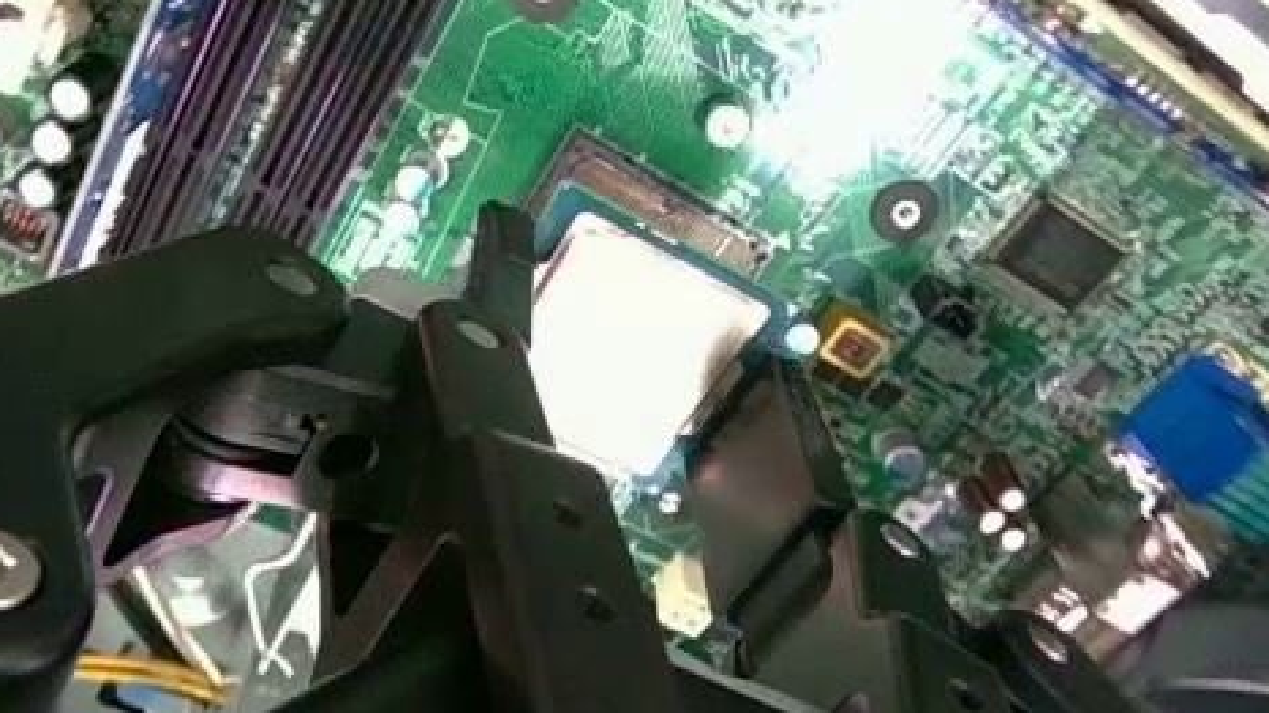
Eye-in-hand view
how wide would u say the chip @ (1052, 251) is 15 mm
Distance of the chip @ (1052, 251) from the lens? 193 mm
